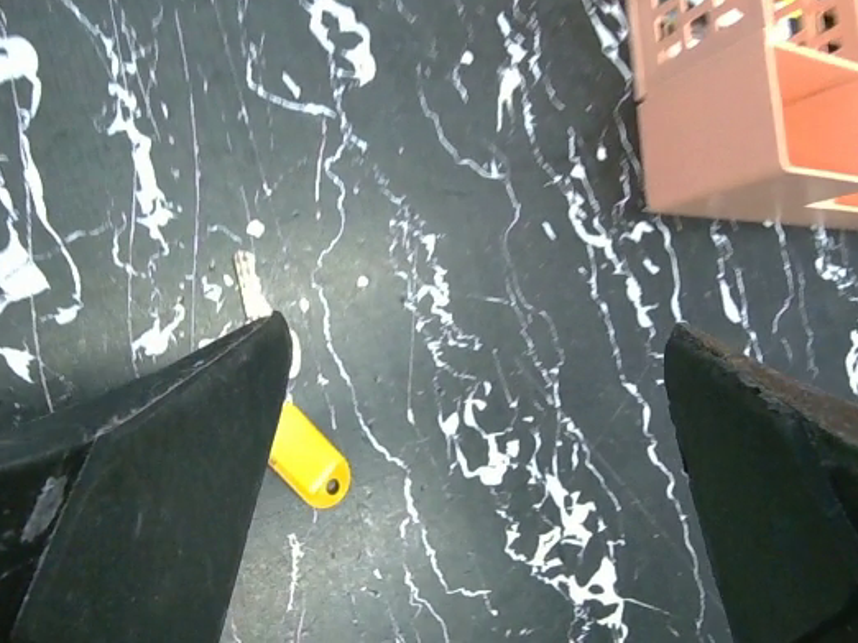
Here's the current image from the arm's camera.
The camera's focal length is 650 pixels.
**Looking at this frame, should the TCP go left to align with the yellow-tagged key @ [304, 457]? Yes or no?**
yes

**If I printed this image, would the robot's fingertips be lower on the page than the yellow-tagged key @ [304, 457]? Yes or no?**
no

